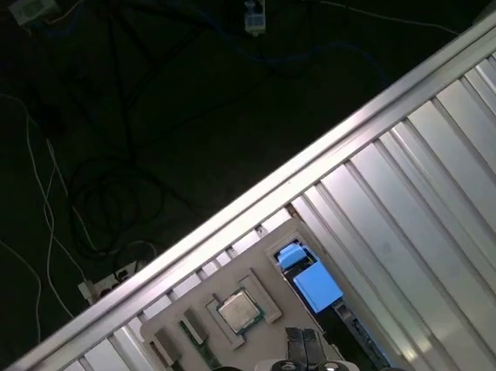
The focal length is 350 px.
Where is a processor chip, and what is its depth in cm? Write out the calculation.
Pixel: (239, 309)
Edges: (229, 297), (248, 325)
Size in the image = √((248 − 229)² + (325 − 297)²) = 34 px
Actual size ≈ 3.5 cm
Distance from the camera = focal length × actual size / size in the image = 350 × 3.5 / 34 = 36.0 cm
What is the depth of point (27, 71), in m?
1.227
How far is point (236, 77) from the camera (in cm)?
122.3
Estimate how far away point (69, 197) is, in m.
1.221
